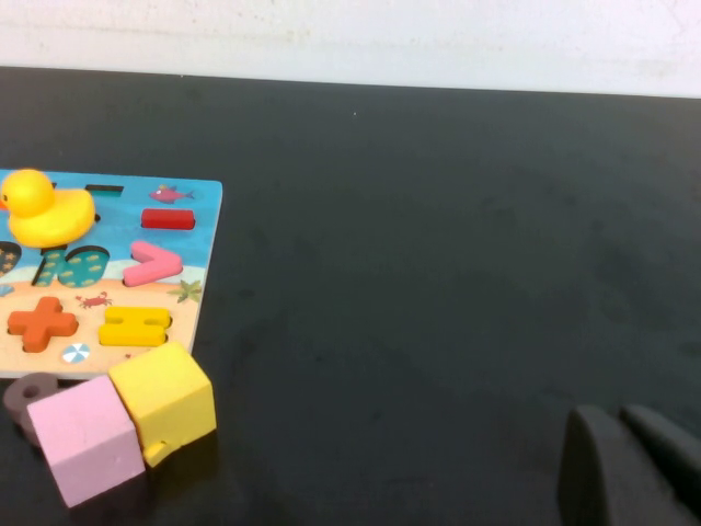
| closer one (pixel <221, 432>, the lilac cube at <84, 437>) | The lilac cube at <84, 437>. |
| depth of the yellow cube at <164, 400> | 27.9 centimeters. |
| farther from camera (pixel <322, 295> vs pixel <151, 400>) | Pixel <322, 295>. |
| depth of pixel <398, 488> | 30.0 centimeters. |
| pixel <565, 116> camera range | 55.8 centimeters. |
